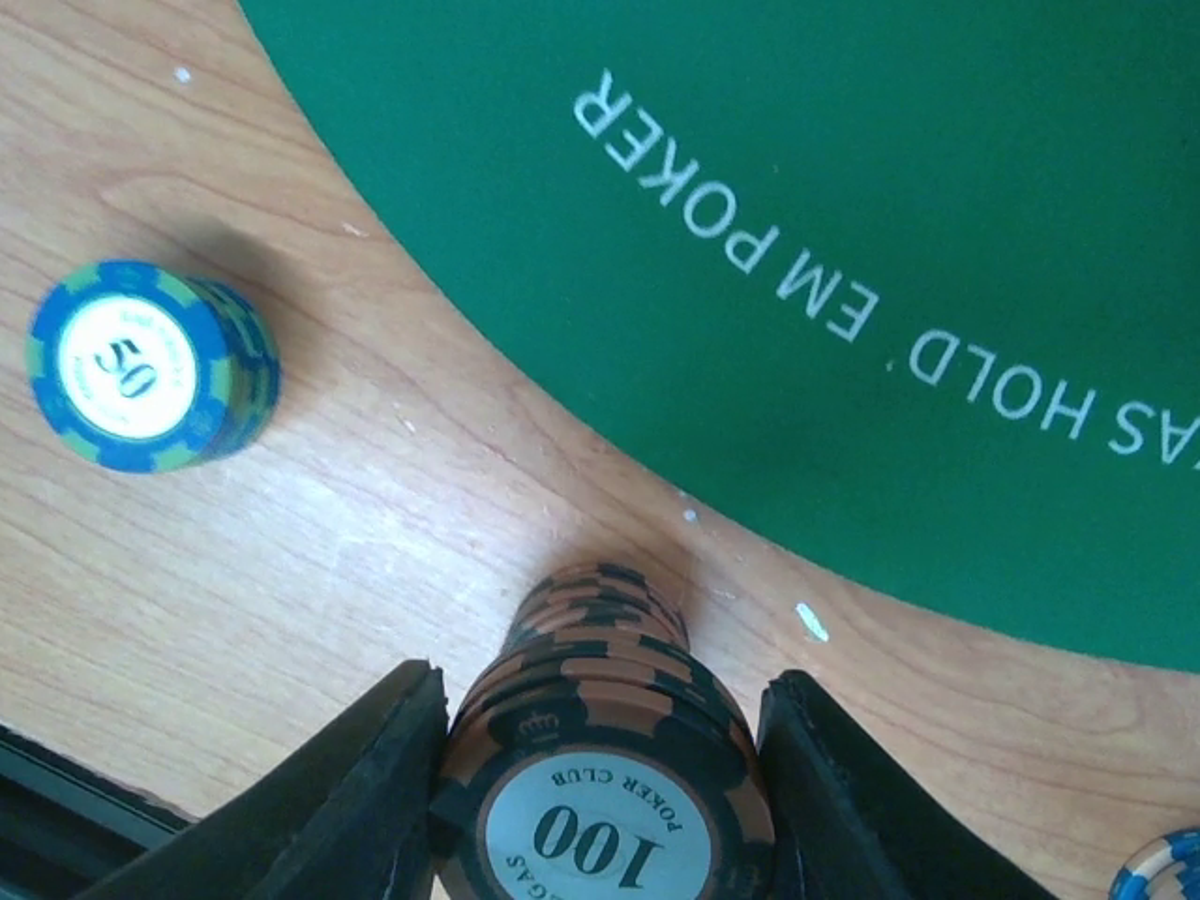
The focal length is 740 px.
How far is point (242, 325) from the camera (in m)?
0.145
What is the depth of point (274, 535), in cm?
16.2
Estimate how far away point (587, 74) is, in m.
0.140
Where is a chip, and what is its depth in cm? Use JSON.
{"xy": [152, 364], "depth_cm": 13.5}
